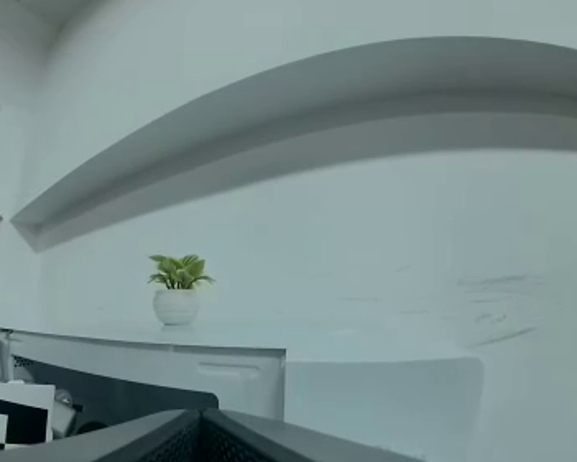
Input: Which is the closer of the two, point (4, 283) or point (91, 362)?
Output: Point (91, 362) is the nearer one.
Input: Who's farther from the camera here, point (15, 273) or point (364, 375)?
Output: Probably point (15, 273).
Input: How far back from the lens is point (48, 79), in cm?
Output: About 93.5 centimeters.
Input: How far away does point (387, 170) sit from the point where this was shot, in cm?
Output: 55.2 centimeters or so.
Input: Where along the depth axis is point (222, 170), counting from the camera, in cm?
Output: Estimated at 64.2 centimeters.
